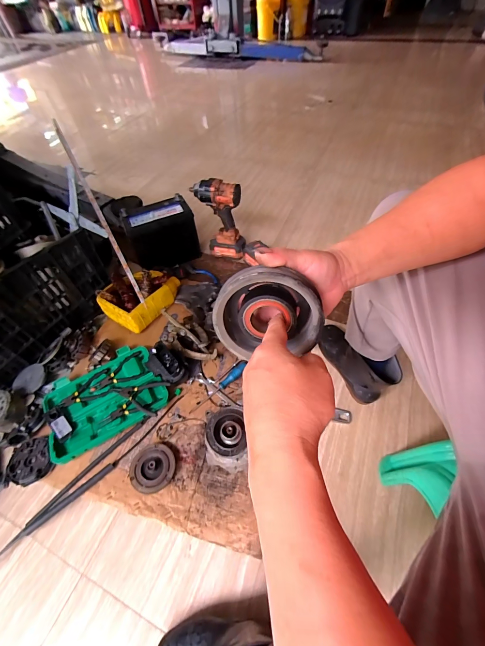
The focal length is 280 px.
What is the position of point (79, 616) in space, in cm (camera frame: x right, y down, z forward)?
(-32.1, 57.7, 54.5)

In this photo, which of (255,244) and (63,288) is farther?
(255,244)

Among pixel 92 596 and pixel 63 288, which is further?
pixel 63 288

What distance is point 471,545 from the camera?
0.844ft

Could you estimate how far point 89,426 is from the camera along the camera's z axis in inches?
28.40

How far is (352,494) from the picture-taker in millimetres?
620

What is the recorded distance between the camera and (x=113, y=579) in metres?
0.566

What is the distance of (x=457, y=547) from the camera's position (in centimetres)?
26.2

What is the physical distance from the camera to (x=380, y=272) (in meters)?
0.332

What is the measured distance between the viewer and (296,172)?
60.00 inches

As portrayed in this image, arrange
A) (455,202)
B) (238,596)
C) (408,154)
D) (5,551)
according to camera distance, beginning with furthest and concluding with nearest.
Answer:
(408,154)
(5,551)
(238,596)
(455,202)

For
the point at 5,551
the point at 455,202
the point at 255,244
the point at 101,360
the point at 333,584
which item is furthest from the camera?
the point at 255,244

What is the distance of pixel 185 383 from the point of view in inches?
31.01

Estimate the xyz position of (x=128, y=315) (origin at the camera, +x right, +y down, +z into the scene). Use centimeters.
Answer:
(-33.8, -2.4, 82.4)

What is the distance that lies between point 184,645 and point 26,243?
105.8 cm

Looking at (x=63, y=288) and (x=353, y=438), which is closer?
(x=353, y=438)

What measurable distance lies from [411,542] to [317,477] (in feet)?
2.008

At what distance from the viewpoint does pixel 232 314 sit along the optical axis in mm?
330

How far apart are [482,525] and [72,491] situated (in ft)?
2.468

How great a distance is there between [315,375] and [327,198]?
1.410 meters

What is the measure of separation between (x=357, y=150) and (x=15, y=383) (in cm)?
205.2

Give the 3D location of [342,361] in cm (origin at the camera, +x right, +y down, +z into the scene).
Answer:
(26.1, 10.1, 72.6)

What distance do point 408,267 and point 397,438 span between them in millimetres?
511
